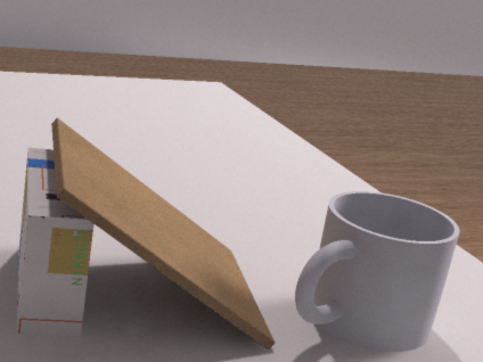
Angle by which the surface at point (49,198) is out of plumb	90 deg
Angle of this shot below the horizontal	19 deg
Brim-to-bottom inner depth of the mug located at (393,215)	5.8 cm
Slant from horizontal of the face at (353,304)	89 deg
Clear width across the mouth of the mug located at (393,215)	6.9 cm
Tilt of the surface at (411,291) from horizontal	89 deg
